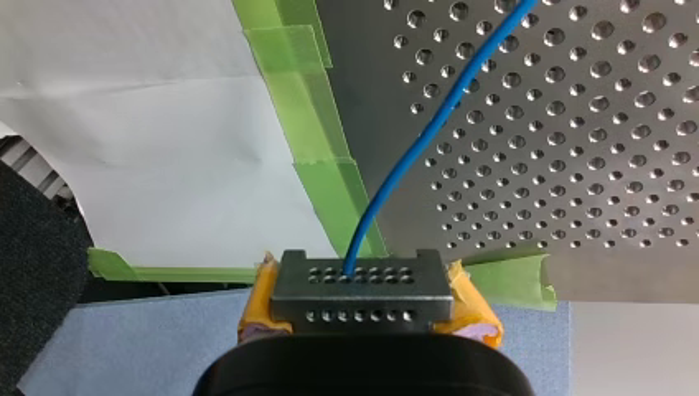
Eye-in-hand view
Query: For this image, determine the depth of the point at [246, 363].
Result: 8.5 cm.
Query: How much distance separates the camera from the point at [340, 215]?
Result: Somewhere near 36.6 cm.
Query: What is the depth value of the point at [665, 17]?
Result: Somewhere near 21.4 cm.
